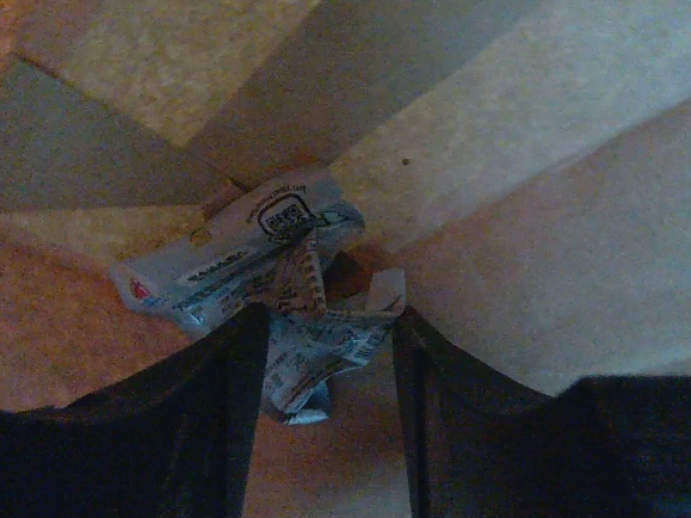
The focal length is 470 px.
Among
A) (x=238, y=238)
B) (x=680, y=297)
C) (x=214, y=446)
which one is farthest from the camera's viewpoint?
(x=238, y=238)

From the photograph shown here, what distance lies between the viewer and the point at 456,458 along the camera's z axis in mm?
66

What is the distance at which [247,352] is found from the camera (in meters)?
0.12

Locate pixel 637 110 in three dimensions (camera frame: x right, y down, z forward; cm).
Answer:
(8.0, -4.1, 12.6)

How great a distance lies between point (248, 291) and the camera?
154mm

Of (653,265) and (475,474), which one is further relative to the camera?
(653,265)

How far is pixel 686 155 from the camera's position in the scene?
0.393 ft

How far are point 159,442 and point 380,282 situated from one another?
0.328 feet

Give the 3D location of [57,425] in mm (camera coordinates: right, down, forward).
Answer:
(-27, 15, 43)

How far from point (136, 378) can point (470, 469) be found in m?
0.06

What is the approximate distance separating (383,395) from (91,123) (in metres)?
0.12

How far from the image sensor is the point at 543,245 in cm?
14.0

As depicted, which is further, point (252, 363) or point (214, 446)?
point (252, 363)

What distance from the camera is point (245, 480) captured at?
115 mm

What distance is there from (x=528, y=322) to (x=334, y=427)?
8.2 cm

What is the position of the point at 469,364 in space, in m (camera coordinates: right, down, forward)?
(0.025, 0.021, 0.094)

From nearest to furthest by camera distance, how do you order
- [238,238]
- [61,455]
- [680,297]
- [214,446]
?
1. [61,455]
2. [214,446]
3. [680,297]
4. [238,238]

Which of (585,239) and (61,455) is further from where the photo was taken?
(585,239)

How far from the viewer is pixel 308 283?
5.42 inches

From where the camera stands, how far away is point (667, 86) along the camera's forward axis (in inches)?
4.80

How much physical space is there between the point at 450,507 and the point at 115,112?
0.386 feet

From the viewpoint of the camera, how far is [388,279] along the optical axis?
15.4 cm

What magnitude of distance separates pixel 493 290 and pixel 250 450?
86mm
